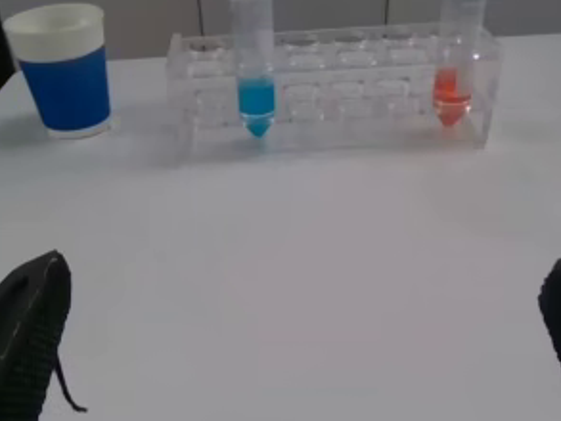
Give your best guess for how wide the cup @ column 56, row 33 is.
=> 2.5 inches.
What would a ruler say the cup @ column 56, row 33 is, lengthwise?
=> 4.1 inches.
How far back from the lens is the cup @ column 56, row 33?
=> 18.0 inches.
